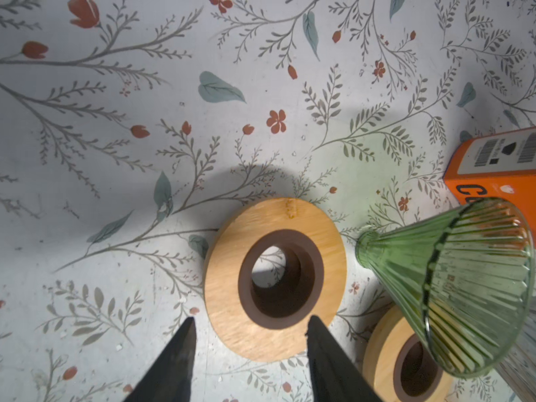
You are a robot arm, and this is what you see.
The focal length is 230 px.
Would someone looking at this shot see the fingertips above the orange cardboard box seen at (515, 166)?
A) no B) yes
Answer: A
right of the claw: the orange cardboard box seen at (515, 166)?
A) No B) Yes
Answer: B
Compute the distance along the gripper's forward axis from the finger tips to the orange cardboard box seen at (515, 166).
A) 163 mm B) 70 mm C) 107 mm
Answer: C
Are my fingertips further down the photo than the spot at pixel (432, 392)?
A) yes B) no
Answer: B
